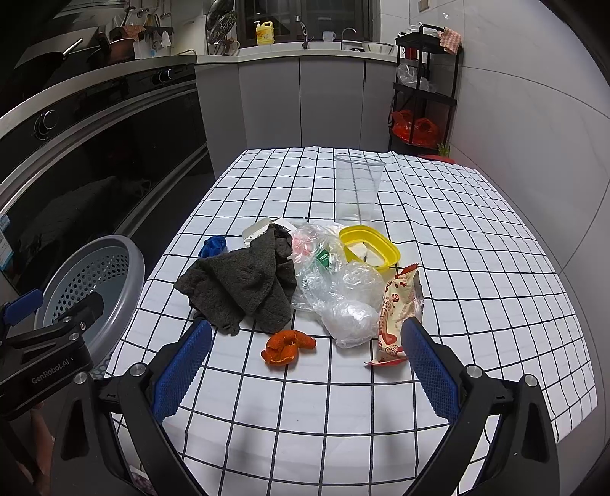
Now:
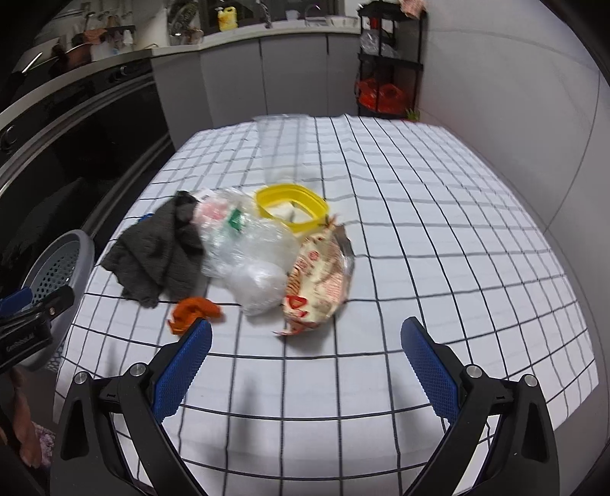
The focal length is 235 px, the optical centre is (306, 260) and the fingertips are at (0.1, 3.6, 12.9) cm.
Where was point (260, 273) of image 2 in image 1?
[360, 313]
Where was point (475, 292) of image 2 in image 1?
[508, 330]
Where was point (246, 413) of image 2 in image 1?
[340, 433]
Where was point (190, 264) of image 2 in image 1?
[286, 298]
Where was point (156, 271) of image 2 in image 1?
[251, 302]
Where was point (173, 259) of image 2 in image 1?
[272, 293]
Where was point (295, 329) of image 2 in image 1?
[384, 360]
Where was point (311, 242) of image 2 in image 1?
[393, 285]
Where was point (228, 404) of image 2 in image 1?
[324, 426]
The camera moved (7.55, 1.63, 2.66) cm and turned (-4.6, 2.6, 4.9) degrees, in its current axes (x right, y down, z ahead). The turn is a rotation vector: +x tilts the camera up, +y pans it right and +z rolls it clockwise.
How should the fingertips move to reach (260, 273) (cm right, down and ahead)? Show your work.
In image 1: (360, 313)
Lens distortion: small
Corrected for the turn = (360, 313) rotated by (4.6, -2.6, -4.9) degrees = (352, 289)
Shift in x = 352 - 260 = 92 px
Pixels from centre = 352 - 306 = 46 px
Depth = (focal length * move right - pixels from centre * move ahead) / shift = (235 * 7.55 - 46 * 2.66) / 92 = (1774.25 - 122.36) / 92 = 1651.89 / 92 = 18.0 cm
Right of the camera = (x - centre x) * depth / focal length = (260 - 306) * 18.0 / 235 = -3.5 cm
Down from the camera = (y - centre y) * depth / focal length = (273 - 260) * 18.0 / 235 = 1.0 cm
From the fingertips = (right, down, depth) - fingertips = (-3.5, 1.0, 18.0) - (0.1, 3.6, 12.9) = (-3.6, -2.6, 5.1) cm
Between the fingers? no
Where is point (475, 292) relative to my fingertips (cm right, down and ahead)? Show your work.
In image 1: (508, 330)
Lens distortion: too large to triangulate
Depth ~ 18.9 cm
Right of the camera ~ 17.0 cm
Down from the camera ~ 3.2 cm
From the fingertips = (right, down, depth) - fingertips = (17.0, 3.2, 18.9) - (0.1, 3.6, 12.9) = (16.9, -0.4, 6.0) cm
Between the fingers? no
